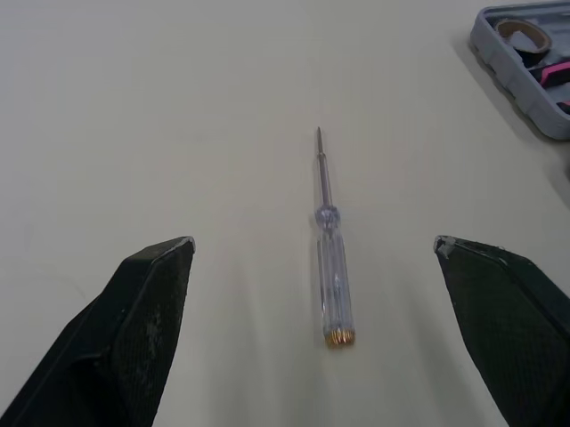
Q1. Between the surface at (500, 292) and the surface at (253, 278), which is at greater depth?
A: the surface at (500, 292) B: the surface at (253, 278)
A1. B

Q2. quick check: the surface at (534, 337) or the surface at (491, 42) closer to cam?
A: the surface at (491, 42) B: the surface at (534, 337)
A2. B

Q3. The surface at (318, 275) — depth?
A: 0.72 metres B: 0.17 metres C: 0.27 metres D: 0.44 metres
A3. B

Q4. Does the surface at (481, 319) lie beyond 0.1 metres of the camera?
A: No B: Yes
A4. A

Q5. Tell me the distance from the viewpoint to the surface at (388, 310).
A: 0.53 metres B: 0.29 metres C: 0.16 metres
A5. C

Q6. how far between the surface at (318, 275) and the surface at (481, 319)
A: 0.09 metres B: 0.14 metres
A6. A

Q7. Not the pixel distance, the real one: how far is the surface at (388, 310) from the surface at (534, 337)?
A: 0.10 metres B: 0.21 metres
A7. A

